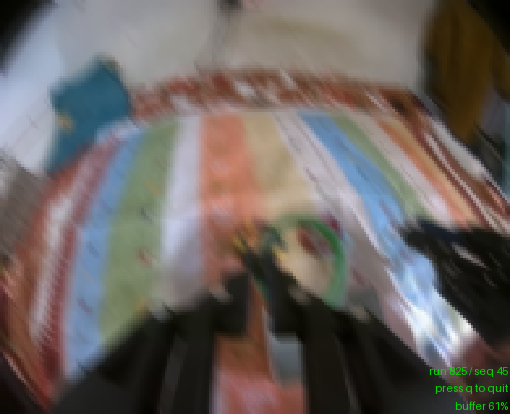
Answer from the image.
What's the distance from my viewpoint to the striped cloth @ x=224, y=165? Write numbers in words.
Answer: Four hundred twenty millimetres.
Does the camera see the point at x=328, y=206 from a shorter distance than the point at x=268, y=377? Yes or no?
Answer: No.
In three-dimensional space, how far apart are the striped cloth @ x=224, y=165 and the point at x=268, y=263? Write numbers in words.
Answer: Three hundred forty-nine millimetres.
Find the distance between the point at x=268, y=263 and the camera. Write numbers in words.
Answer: One hundred six millimetres.
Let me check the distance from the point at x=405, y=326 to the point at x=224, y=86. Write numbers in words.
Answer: Nine hundred forty-six millimetres.
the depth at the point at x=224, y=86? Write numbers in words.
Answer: Seven hundred eight millimetres.
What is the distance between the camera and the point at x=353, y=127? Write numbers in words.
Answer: Five hundred eighty-five millimetres.
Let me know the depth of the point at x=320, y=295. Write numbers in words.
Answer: Two hundred fifty-eight millimetres.
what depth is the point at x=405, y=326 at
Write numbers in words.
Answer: One hundred ninety-four millimetres.
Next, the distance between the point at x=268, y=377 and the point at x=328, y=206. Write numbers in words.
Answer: Three hundred seven millimetres.
